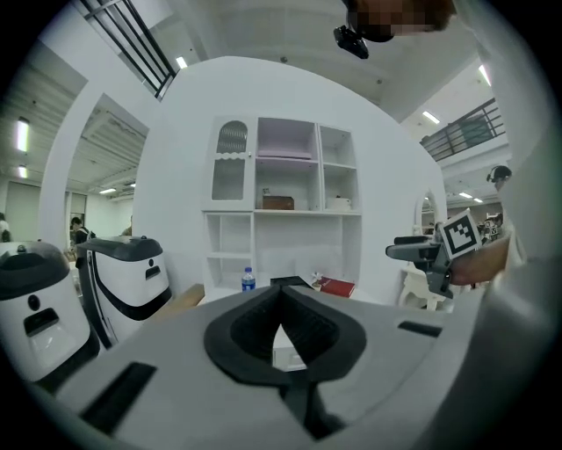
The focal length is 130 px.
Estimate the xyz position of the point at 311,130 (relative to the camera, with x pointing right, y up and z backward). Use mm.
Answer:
(236, 686, -858)

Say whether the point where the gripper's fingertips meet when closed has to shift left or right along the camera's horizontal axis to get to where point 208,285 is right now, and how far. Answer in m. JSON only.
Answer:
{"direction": "left", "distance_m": 0.433}

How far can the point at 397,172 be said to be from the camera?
1.108m

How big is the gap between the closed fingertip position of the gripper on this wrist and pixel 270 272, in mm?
958

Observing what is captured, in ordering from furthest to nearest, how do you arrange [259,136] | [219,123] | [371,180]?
[371,180] → [259,136] → [219,123]

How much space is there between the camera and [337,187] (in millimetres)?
1032

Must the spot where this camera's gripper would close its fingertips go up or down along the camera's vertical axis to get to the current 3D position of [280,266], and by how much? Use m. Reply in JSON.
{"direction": "down", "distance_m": 0.297}

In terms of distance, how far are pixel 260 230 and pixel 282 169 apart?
48.2cm

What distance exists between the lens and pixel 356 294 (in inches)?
27.43

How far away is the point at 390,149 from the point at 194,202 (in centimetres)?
206.8

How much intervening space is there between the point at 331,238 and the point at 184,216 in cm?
124.9

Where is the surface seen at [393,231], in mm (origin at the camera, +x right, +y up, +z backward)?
(1135, -93, -1075)

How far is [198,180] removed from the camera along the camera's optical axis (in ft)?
3.278

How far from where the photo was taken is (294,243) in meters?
1.021

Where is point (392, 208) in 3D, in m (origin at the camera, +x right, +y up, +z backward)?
(1.120, 0.135, -1.082)

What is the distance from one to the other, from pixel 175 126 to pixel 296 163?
1427 millimetres

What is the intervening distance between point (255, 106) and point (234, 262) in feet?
4.768

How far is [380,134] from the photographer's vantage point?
3.673ft

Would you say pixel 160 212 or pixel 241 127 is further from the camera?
pixel 160 212

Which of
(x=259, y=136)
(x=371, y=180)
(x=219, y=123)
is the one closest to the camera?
(x=219, y=123)

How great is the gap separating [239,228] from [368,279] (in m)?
1.233

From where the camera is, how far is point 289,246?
3.339ft

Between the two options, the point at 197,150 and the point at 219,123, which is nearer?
the point at 219,123

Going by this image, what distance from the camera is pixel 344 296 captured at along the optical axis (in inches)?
26.59

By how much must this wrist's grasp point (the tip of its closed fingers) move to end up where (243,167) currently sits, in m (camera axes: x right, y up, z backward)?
(-0.214, 0.367, -0.601)

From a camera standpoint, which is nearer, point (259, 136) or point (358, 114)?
point (259, 136)

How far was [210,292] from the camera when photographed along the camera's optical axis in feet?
2.305
